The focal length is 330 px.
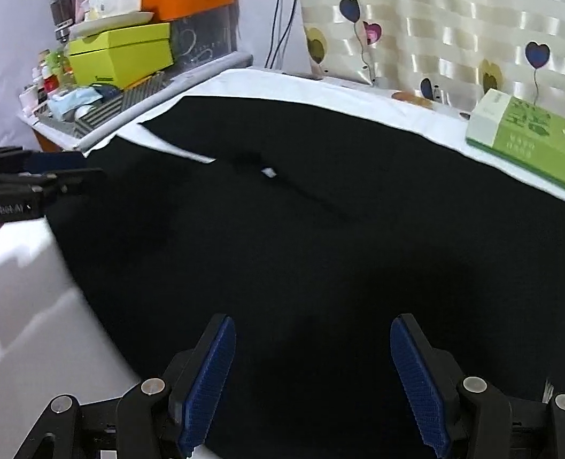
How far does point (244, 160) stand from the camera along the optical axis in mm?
329

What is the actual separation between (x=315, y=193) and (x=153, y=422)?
9.48 inches

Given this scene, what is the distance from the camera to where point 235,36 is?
0.740 metres

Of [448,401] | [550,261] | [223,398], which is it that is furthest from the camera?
[550,261]

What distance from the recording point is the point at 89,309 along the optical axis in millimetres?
241

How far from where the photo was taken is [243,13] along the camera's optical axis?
68.5 centimetres

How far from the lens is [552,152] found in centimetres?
27.8

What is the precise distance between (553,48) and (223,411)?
0.604m

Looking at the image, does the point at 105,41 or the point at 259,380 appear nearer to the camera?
the point at 259,380

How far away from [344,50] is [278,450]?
56.5 cm

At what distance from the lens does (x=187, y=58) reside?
668 millimetres

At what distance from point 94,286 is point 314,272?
0.186 metres

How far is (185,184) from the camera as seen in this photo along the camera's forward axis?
1.075 ft

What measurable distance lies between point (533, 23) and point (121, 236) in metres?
0.613

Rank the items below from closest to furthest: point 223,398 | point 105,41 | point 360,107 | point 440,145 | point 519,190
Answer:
1. point 223,398
2. point 519,190
3. point 440,145
4. point 360,107
5. point 105,41

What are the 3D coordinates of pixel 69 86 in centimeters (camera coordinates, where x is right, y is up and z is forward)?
(-47.9, 31.6, 56.8)

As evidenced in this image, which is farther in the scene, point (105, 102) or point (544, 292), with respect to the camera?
point (105, 102)

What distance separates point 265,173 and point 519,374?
272 mm

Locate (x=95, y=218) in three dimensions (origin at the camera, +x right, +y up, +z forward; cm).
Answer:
(-19.8, 1.2, 31.0)

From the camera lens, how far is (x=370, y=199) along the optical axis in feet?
0.895

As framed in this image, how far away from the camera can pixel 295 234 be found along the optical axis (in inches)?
10.23

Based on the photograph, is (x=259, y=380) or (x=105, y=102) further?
(x=105, y=102)

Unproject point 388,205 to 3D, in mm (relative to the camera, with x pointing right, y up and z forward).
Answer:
(90, 21, 269)
